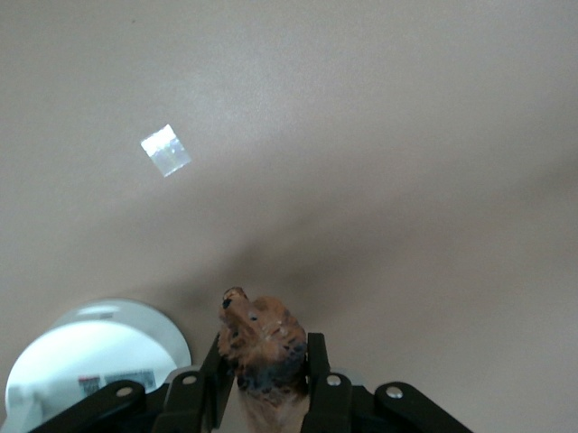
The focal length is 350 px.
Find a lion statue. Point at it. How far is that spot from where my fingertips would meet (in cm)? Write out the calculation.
Where the fingertips would meet: at (269, 352), depth ≈ 16.4 cm
Lion statue: at (260, 346), depth ≈ 12.9 cm
Forward = object depth - fingertip depth = 12.9 - 16.4 = -3.5 cm
Right of the fingertips ≈ -0.1 cm
Down from the fingertips ≈ -1.6 cm
Straight-line distance = sqrt(forward^2 + right^2 + down^2) = sqrt((-3.5)^2 + (-0.1)^2 + (-1.6)^2) = 3.8 cm
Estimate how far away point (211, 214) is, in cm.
26.6
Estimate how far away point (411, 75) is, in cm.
26.5
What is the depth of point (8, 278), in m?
0.254
